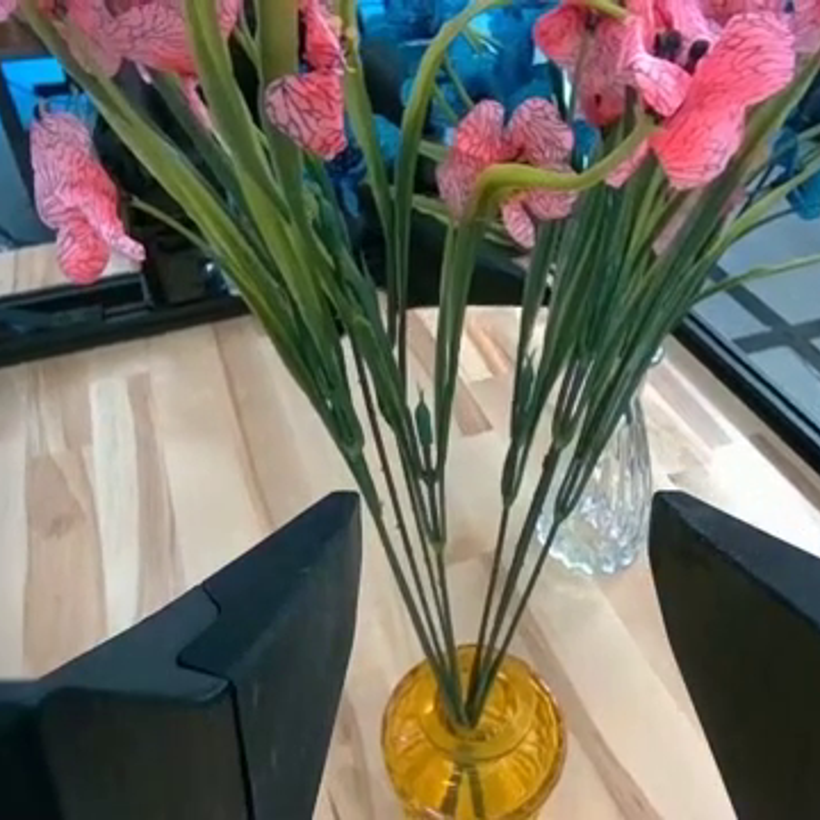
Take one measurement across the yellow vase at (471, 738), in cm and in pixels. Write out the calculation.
Actual span: about 7.1 cm
Endpoints: (383, 738), (563, 738)
Span in pixels = 563 - 383 = 180 px
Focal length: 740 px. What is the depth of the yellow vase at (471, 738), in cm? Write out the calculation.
Distance = focal length * actual span / span in pixels = 740 * 7.1 / 180 = 29.2 cm
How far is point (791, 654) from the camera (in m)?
0.072
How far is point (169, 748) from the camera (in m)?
0.046
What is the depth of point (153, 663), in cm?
5.9
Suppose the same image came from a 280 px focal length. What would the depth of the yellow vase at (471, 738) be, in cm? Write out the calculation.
Distance = focal length * actual span / span in pixels = 280 * 7.1 / 180 = 11.0 cm
